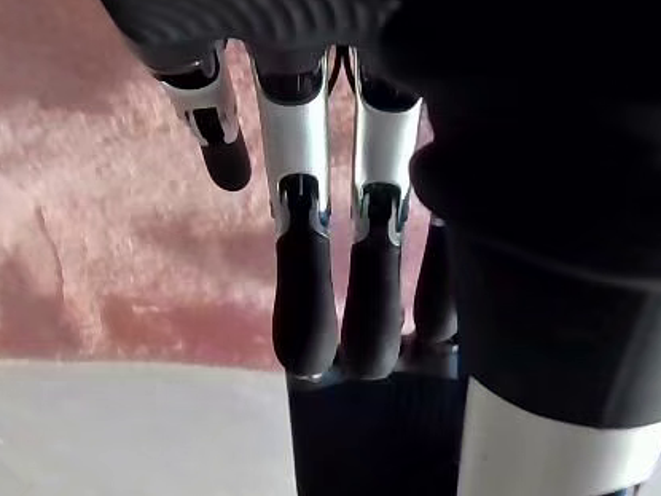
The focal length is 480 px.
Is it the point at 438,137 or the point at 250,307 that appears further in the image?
the point at 250,307

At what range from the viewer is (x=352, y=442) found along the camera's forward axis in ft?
0.522

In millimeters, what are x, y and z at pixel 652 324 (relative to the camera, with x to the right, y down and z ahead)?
(41, 10, 56)

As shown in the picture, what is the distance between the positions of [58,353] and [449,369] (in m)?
0.316

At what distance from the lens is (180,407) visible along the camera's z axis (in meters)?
0.396

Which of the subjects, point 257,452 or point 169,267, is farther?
point 257,452

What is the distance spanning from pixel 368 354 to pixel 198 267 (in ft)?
0.546

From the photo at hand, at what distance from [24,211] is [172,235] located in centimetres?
7.4

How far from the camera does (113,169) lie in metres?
0.252

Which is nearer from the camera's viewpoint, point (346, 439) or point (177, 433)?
point (346, 439)

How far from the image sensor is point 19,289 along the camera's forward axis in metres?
0.322

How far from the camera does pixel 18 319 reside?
34.2 cm

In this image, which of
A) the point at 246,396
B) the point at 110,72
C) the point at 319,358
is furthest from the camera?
the point at 246,396

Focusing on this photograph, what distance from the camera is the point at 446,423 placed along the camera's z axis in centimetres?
14.4

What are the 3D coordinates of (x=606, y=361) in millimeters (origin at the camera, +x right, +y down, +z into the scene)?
(38, 15, 61)

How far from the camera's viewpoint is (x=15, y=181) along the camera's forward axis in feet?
0.868

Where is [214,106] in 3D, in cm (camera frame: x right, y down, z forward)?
(-3.1, -3.9, 14.1)

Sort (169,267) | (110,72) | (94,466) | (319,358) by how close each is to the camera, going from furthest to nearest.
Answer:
1. (94,466)
2. (169,267)
3. (110,72)
4. (319,358)

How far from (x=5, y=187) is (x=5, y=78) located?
63 millimetres

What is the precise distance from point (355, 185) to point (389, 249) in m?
0.021

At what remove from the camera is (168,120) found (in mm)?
229

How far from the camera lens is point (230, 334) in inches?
12.72

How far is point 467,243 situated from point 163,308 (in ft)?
0.921
